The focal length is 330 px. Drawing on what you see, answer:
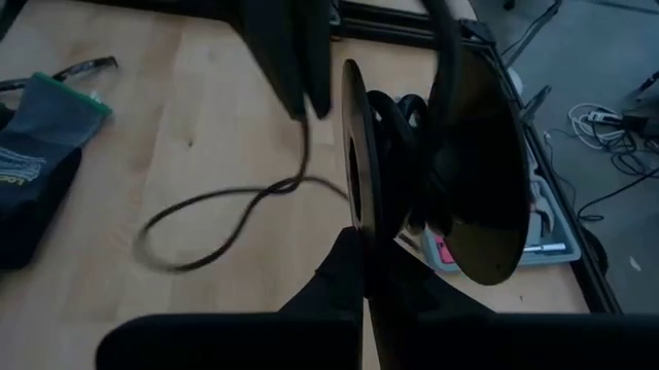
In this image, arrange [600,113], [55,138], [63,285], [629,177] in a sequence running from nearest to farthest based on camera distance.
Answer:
[63,285] → [55,138] → [629,177] → [600,113]

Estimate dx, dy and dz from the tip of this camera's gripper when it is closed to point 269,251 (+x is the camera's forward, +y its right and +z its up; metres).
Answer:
(0.240, -0.077, -0.049)

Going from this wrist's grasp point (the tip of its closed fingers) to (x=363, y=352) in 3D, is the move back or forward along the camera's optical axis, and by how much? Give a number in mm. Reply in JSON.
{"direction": "forward", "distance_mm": 209}

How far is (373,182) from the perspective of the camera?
9.5 cm

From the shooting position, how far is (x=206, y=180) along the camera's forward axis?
37.4 centimetres

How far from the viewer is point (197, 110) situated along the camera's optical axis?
417 mm

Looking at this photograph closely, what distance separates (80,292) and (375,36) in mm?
522

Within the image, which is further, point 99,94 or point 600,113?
point 600,113

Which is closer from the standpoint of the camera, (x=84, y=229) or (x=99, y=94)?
(x=84, y=229)

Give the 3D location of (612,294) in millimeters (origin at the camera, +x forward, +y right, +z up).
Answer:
(395, 334, -129)

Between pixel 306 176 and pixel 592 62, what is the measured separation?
2617 millimetres

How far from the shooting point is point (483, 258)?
10.6 centimetres

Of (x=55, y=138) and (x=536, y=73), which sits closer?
(x=55, y=138)

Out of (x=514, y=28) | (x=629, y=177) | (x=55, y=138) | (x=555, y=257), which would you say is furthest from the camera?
(x=514, y=28)

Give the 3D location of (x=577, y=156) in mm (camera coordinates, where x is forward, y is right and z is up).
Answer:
(1696, 1253, 154)

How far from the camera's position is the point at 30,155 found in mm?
320

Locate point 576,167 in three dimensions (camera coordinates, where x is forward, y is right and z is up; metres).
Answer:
(1.657, 1.219, 0.099)

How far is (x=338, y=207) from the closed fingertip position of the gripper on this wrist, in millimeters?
281

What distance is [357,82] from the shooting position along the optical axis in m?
0.110

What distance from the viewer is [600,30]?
2411mm

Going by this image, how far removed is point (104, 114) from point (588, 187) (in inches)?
76.65

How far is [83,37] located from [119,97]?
0.118m

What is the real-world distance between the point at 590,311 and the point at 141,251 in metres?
0.505

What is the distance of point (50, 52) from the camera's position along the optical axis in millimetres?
414

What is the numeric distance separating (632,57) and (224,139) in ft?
9.999

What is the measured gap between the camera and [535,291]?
0.389 meters

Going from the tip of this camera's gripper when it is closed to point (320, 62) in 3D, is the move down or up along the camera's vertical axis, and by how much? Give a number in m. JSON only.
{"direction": "up", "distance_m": 0.065}
